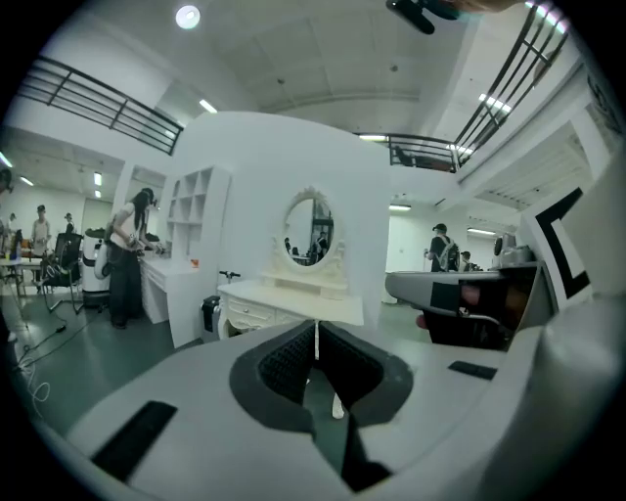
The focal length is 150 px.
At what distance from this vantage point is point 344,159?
3.729 feet

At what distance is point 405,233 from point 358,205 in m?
2.74

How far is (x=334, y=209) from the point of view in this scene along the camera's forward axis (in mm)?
1125

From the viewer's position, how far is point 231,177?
144.5 cm

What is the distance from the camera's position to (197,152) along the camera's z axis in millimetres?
1656

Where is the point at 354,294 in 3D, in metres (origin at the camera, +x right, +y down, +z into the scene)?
(0.304, 0.346, 1.075)

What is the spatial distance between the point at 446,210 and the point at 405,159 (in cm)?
172.3

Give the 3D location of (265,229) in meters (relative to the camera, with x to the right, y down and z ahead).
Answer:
(-0.446, -0.176, 1.295)

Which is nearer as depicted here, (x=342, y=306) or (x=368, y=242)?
(x=342, y=306)

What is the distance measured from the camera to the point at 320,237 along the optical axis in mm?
1184

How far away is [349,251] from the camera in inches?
43.27

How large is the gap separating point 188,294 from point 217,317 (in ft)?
1.56

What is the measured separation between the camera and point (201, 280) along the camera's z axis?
4.217 ft

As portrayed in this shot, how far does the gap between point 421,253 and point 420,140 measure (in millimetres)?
2652

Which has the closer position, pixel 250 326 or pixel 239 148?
pixel 250 326

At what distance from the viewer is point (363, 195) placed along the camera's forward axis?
109.3 cm

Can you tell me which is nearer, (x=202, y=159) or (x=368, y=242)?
(x=368, y=242)
